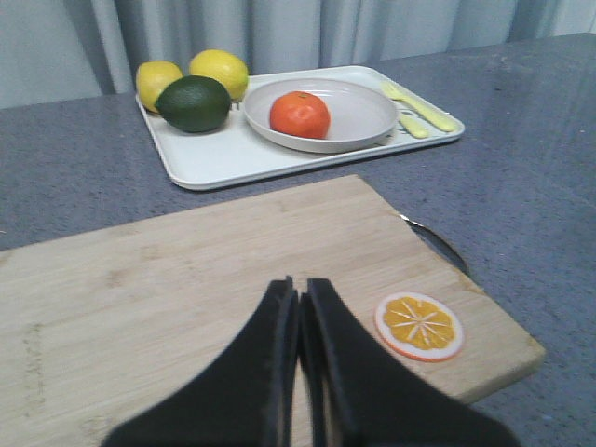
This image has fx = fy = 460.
(1) In three-dimensional space, how far apart are point (428, 413) and point (348, 137)? I need it in cm. Just the number.
Solution: 52.3
(2) Estimate the camera's range to point (348, 137). I need it in cm. Just the number.
Solution: 57.3
(3) How far does point (456, 371) lie from the point of view of this shot? I need it in cm. Just the number.
Solution: 28.7
